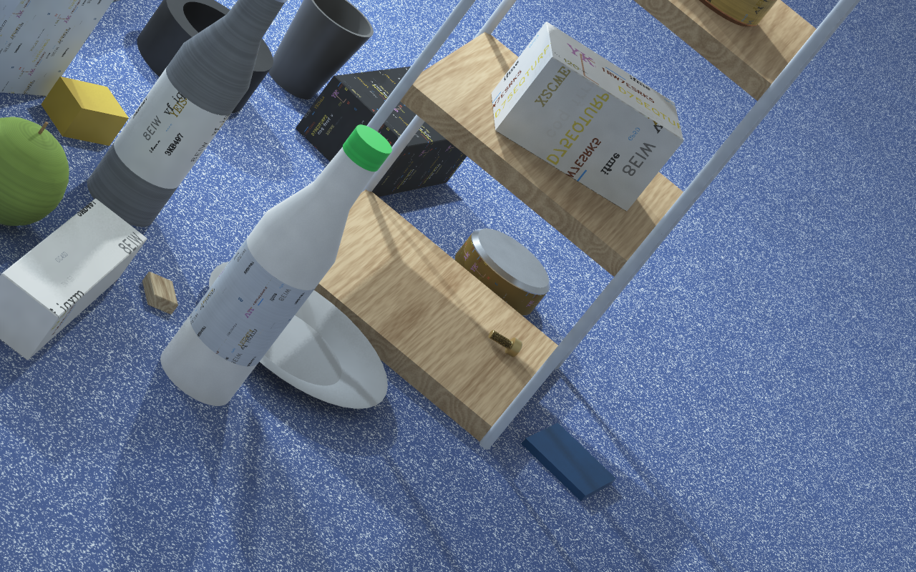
Q: What's the depth to the cup at pixel <318, 45>?
A: 2.48 m.
Q: What's the depth to the block at pixel <159, 292>?
A: 2.03 m.
Q: What's the depth to the bottle at pixel <270, 277>?
A: 1.92 m.
Q: What's the depth to the spot at pixel <449, 176>?
A: 2.56 m.
Q: What's the depth to the spot at pixel <305, 375>?
A: 2.09 m.
Q: What's the depth to the spot at pixel <339, 81>?
A: 2.43 m.
Q: ok so the spot at pixel <793, 51> and the spot at pixel <519, 36>, which one is further away from the camera in this shot
A: The spot at pixel <519, 36> is the more distant one.
